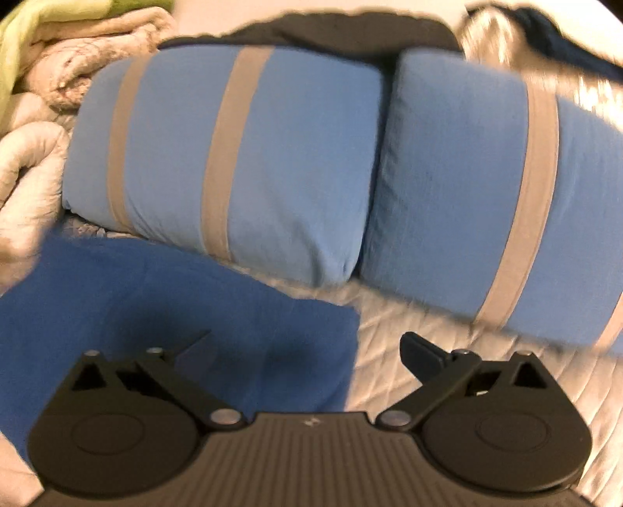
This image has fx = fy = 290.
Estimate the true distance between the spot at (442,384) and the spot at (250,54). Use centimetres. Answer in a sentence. The spot at (250,54) lies at a distance from the spot at (442,384) of about 39.7 cm.
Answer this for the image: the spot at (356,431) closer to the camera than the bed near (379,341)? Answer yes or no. Yes.
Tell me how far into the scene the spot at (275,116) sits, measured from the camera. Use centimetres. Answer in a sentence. The spot at (275,116) is at a depth of 31.0 cm.
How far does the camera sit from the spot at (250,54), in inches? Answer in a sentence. Looking through the camera, the spot at (250,54) is about 11.8 in away.
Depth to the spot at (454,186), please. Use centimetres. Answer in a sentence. The spot at (454,186) sits 28.0 cm from the camera.
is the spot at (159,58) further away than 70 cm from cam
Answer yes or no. No.
